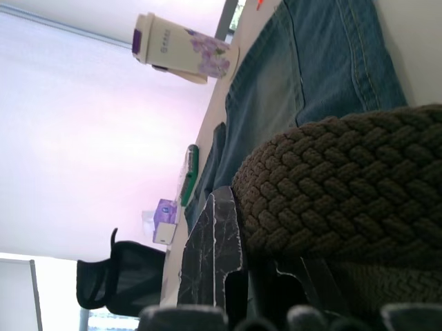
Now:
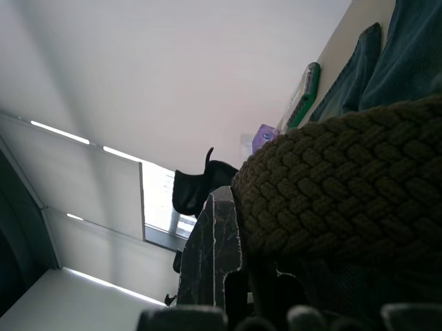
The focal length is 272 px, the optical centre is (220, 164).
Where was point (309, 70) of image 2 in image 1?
[190, 151]
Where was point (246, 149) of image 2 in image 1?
[149, 225]
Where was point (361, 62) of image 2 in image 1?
[215, 152]
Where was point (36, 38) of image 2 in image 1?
out of view
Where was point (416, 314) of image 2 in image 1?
on the gripper
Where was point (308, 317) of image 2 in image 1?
on the gripper
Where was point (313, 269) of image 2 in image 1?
on the gripper
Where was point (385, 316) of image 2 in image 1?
on the gripper
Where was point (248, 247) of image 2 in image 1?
on the gripper
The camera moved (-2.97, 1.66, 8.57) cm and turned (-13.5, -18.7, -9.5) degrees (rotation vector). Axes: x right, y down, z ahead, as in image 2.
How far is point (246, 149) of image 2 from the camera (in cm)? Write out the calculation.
Same point in image 1: (149, 225)
Lens distortion: small
Corrected for the turn = (149, 225) rotated by (13.5, 18.7, 9.5) degrees = (237, 154)
Disparity in x = 237 − 246 = -9 px, too small to triangulate
Depth by eye ≈ 86.1 cm
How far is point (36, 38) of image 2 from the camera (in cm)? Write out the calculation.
Same point in image 1: out of view, so can't triangulate
Depth by eye ≈ 122.6 cm
